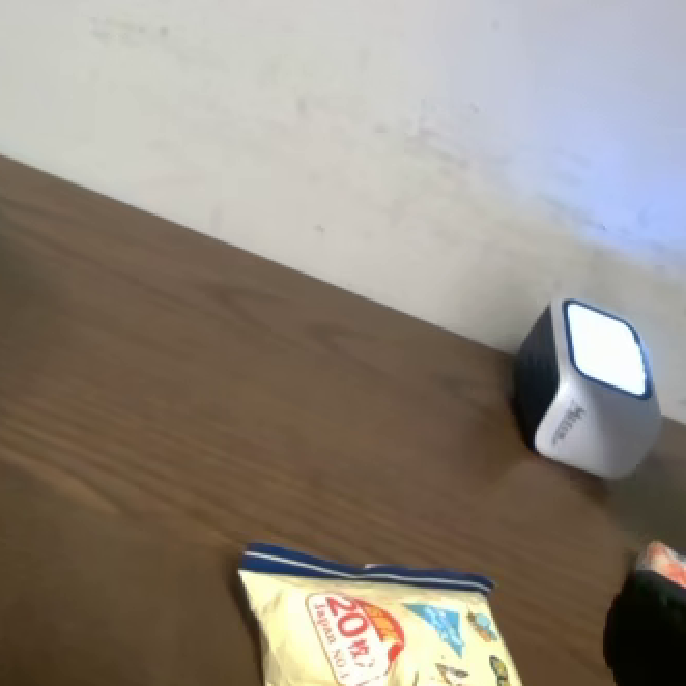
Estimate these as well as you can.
Compute the lateral displacement of the scanner from the center of the fingertips. Give it in centimetres. Return JSON. Use signs: + is left. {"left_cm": -22.3}
In the direction the fingers point, how far is the scanner ahead of the jaws in centimetres? Return JSON. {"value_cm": 35.8}
